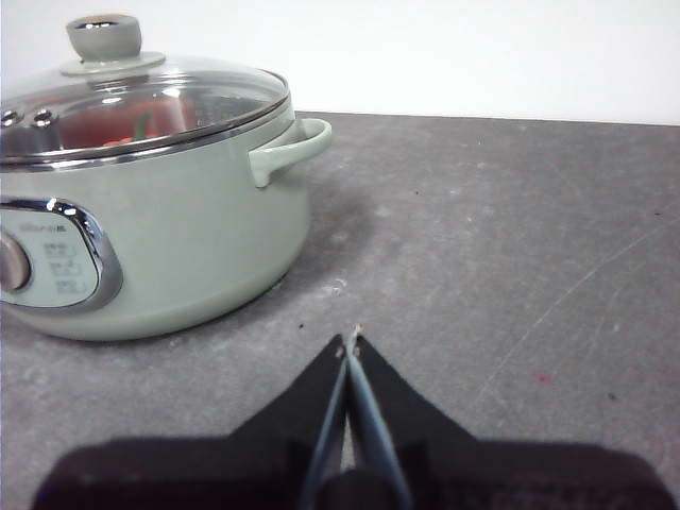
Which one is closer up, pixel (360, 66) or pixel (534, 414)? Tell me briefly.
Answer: Pixel (360, 66) and pixel (534, 414) differ in depth, and the closer of them is pixel (534, 414).
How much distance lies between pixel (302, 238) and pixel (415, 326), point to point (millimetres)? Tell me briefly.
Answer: Measured point to point, pixel (302, 238) and pixel (415, 326) are 112 mm apart.
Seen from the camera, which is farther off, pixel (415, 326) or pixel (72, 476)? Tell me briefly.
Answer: Of pixel (415, 326) and pixel (72, 476), the more remote from the camera is pixel (415, 326).
